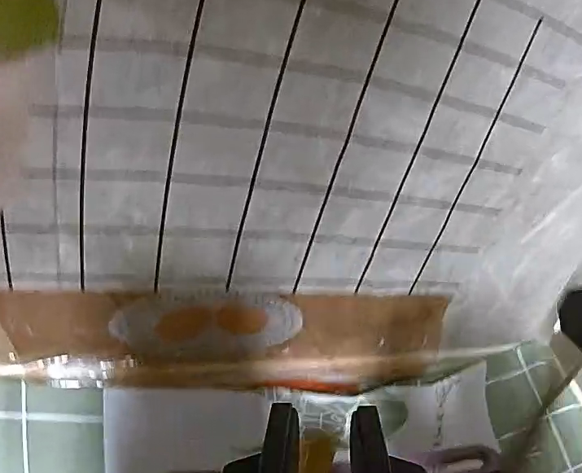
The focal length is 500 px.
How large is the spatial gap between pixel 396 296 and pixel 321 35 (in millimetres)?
181

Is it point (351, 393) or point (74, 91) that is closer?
point (74, 91)

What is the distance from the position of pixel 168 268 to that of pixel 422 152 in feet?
0.482

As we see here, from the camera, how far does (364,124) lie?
0.776ft

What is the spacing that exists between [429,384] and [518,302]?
0.334ft

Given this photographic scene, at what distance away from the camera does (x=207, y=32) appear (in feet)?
0.627

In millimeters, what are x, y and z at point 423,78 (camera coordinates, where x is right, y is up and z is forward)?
(63, 77, 228)

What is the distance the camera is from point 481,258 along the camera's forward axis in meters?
0.319

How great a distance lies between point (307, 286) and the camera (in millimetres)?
294

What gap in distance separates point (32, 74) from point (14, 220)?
74 mm

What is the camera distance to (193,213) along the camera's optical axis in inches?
9.57

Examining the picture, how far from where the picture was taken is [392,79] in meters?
0.225

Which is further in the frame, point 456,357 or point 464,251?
point 456,357

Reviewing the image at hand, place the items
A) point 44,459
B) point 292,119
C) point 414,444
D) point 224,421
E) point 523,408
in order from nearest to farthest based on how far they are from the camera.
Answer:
point 292,119 < point 44,459 < point 224,421 < point 414,444 < point 523,408

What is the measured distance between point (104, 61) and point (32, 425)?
0.671ft

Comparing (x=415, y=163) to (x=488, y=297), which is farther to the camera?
(x=488, y=297)

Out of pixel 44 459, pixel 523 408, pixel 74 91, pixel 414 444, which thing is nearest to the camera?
pixel 74 91

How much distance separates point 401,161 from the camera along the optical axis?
0.840 feet

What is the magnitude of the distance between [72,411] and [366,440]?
0.227m

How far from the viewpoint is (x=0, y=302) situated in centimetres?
24.0

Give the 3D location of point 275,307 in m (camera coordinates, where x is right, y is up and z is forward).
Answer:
(-0.009, -0.042, 0.297)

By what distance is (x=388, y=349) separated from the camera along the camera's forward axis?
13.69 inches

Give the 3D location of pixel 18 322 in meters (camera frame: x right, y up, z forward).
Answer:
(-0.156, -0.045, 0.251)
